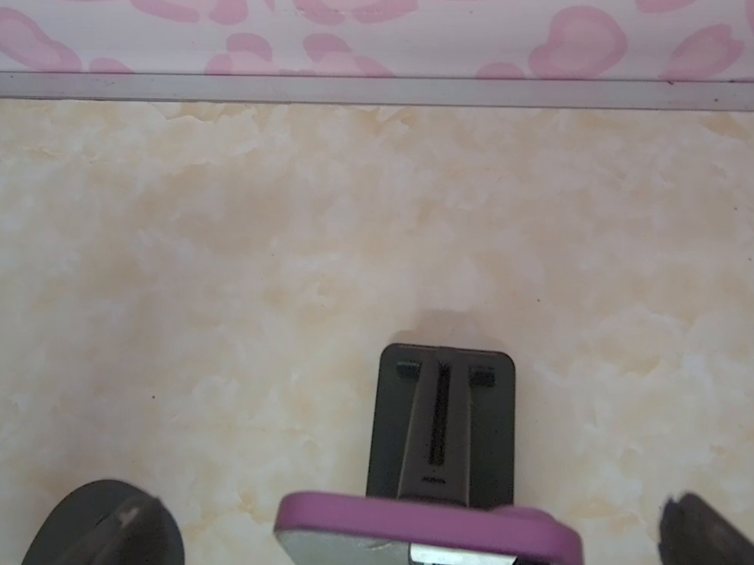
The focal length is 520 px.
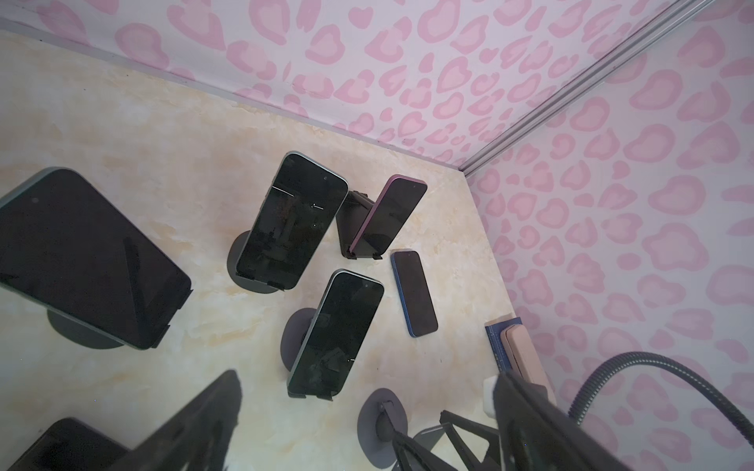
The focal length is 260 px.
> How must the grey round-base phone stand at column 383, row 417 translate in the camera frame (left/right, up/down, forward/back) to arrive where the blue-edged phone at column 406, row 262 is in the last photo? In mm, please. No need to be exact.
Right by 54 millimeters; up by 187 millimeters; forward by 144 millimeters.
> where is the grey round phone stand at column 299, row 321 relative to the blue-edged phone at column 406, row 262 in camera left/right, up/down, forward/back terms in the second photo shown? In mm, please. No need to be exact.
Left by 168 millimeters; down by 61 millimeters; back by 148 millimeters.
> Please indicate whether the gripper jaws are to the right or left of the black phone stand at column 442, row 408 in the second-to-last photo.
Left.
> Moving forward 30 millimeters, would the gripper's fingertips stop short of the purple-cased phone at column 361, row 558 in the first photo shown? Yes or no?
No.
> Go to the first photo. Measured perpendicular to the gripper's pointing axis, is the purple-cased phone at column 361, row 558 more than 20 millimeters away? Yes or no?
Yes.
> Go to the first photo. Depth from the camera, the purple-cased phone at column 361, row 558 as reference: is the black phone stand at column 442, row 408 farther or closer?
Farther.
